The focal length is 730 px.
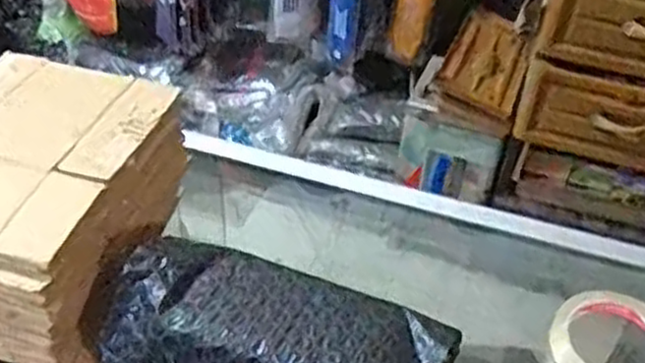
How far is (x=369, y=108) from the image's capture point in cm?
210.2

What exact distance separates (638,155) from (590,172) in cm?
23.7

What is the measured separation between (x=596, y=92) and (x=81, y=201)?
1303 mm

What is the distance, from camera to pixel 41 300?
0.45 metres

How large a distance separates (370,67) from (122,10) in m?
0.77

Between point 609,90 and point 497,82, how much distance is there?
0.889 feet

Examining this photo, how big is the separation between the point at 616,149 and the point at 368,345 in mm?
1296

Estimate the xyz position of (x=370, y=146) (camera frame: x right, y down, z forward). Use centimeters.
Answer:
(12.9, -9.4, 198.5)

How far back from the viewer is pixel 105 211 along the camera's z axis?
0.50 metres

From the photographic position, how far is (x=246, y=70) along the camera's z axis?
214.7 centimetres

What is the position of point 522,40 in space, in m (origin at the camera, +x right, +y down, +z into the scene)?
(0.511, -0.357, 1.887)

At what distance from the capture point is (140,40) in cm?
226.2

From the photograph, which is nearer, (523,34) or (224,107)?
(523,34)

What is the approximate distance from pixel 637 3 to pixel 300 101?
96.4 cm

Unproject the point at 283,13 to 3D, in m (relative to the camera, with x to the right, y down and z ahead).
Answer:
(-0.108, -0.466, 2.064)

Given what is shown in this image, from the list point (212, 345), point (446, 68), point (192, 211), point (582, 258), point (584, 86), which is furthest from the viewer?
point (446, 68)

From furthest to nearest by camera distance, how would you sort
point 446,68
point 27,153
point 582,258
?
point 446,68 → point 582,258 → point 27,153

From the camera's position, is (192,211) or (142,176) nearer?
(142,176)

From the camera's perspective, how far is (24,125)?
1.760 feet

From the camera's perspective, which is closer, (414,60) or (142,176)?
(142,176)

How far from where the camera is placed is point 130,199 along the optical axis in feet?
1.74

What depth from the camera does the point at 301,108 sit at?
82.87 inches

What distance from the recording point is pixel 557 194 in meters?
1.83
